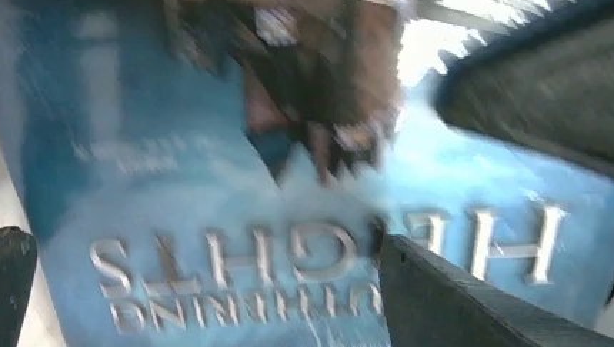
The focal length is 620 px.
Could you estimate how far pixel (203, 233) is from the camera?
A) 147 millimetres B) 93 millimetres

A)

Could you estimate how far pixel (553, 239) is from the camera?
A) 330 millimetres B) 681 millimetres C) 77 millimetres D) 159 millimetres

D)

Could you estimate how far pixel (304, 60) is from the camera?
A) 271 millimetres B) 128 millimetres

B)

Could you estimate how far pixel (42, 227) is from the camera?
A) 79 millimetres B) 142 millimetres C) 24 millimetres D) 44 millimetres

B)

Could you estimate how far pixel (240, 120) is from the camera?
A) 45 millimetres B) 78 millimetres C) 133 millimetres

C)

Could you estimate how far pixel (134, 176) is from the camera?
A) 64 millimetres B) 137 millimetres

B)

Depth of pixel (603, 232) from the viewer?
A) 460 millimetres B) 161 millimetres C) 272 millimetres

B)

